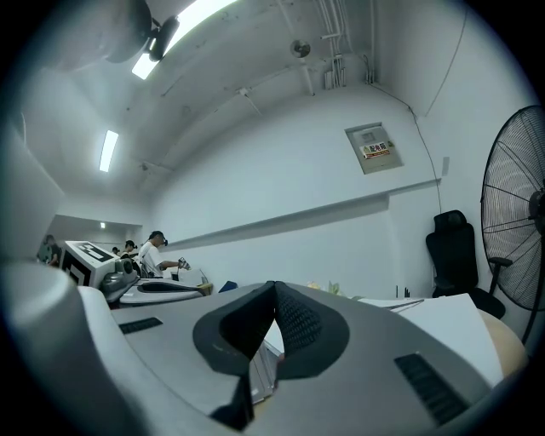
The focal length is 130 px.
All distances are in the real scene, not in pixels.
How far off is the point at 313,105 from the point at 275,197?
4.274 feet

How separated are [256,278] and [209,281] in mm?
931

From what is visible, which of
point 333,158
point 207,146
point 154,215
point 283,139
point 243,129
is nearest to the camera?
point 333,158

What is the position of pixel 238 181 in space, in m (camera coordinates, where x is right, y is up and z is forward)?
(-0.451, 0.481, 1.577)

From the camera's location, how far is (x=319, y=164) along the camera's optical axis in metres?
1.18

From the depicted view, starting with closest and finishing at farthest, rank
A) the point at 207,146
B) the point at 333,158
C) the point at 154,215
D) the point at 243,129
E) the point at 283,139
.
the point at 333,158, the point at 283,139, the point at 243,129, the point at 207,146, the point at 154,215

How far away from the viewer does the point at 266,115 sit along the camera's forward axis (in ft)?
5.02

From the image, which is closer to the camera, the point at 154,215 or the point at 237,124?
the point at 237,124

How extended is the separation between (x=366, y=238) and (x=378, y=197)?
1.389 feet

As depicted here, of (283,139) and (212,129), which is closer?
(283,139)

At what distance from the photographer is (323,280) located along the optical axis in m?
1.19

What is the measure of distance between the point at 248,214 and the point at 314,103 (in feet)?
5.37

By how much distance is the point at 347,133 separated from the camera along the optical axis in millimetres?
1097

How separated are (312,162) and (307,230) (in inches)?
27.71

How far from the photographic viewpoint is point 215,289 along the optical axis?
1.75 m

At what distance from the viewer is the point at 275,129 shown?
143.9 cm

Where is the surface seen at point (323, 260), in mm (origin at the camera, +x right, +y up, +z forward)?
(493, -411, 1209)

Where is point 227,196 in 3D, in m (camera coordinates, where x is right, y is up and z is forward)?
(-0.613, 0.305, 1.630)

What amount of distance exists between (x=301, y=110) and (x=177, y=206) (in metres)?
2.64

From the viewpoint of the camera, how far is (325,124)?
1182mm

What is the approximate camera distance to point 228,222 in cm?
157.6

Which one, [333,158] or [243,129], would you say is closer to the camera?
[333,158]

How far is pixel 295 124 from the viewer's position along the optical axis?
1.33 metres
